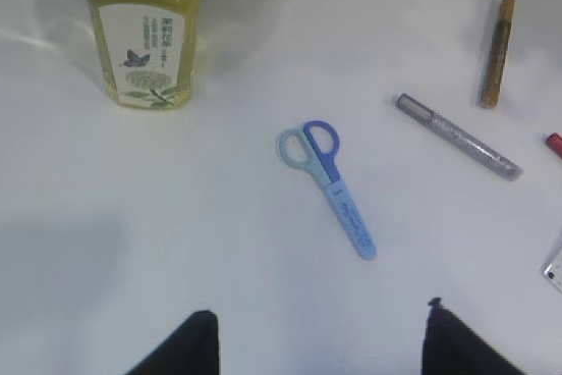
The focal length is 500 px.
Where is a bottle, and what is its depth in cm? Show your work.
Position in the image: (144, 23)
Opposite edges: (98, 47), (193, 47)
Apparent size = 193 - 98 = 95 px
Real size ≈ 5.6 cm
Depth = focal length * real size / apparent size = 500 * 5.6 / 95 = 29.5 cm
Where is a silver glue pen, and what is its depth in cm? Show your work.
Position in the image: (408, 105)
Opposite edges: (399, 98), (517, 176)
Apparent size = sqrt((517 - 399)^2 + (176 - 98)^2) = 141 px
Real size ≈ 12.7 cm
Depth = focal length * real size / apparent size = 500 * 12.7 / 141 = 45.0 cm
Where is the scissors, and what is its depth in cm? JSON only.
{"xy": [318, 163], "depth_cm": 40.0}
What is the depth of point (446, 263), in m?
0.417
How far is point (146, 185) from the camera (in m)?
0.363
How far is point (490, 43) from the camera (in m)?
0.489
